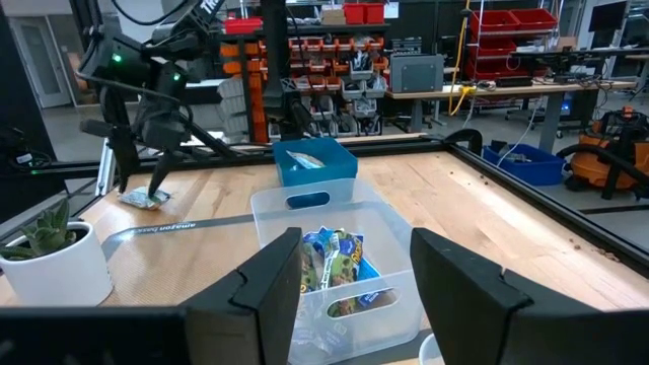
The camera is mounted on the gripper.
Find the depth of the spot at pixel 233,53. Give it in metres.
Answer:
I'd estimate 2.397 metres.
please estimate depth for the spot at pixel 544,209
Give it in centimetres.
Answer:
Around 47.9 centimetres.
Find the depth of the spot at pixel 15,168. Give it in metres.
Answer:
The spot at pixel 15,168 sits about 0.678 metres away.
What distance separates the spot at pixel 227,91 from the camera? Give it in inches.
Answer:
The camera is 96.4 inches from the spot at pixel 227,91.
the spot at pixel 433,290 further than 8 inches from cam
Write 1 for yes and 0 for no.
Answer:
0
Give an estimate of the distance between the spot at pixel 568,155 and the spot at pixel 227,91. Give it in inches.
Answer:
Roughly 101.1 inches.
